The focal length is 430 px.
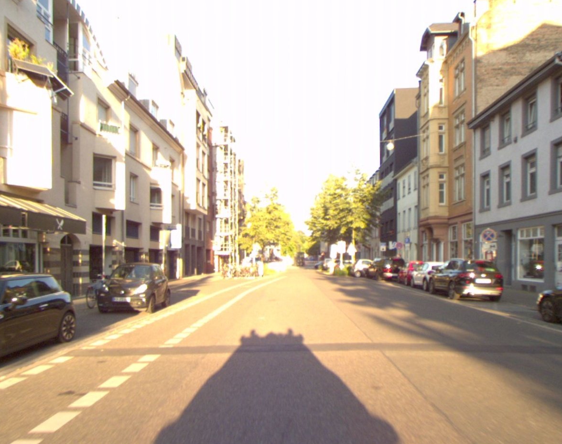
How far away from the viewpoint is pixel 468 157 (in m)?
28.2

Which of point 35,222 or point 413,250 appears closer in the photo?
point 35,222

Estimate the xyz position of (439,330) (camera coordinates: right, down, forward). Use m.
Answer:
(3.64, 2.54, 9.99)

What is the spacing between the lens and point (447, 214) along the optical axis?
3133 centimetres

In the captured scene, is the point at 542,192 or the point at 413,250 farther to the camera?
the point at 413,250

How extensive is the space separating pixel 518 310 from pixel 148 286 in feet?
40.4

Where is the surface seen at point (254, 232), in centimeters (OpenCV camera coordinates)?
(-254, 111, 4050)

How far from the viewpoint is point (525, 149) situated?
2137 centimetres

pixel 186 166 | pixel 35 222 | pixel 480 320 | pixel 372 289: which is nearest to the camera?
pixel 480 320

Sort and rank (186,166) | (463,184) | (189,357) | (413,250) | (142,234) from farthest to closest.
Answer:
(413,250) → (186,166) → (463,184) → (142,234) → (189,357)

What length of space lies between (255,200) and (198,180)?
50.2 feet

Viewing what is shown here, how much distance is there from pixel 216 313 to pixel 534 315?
32.2ft

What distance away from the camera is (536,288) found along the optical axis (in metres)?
19.8

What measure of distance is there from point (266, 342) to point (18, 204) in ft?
33.5

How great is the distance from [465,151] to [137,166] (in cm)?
2035

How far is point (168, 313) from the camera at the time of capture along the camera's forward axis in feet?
46.0

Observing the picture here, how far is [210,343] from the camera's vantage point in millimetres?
8580

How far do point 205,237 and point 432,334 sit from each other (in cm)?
3637

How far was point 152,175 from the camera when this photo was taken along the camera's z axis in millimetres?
28104

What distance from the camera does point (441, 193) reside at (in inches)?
1317

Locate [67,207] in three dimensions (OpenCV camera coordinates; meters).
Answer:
(-8.65, -0.55, 17.34)

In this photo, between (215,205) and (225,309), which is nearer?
(225,309)

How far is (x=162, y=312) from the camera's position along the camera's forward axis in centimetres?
1421
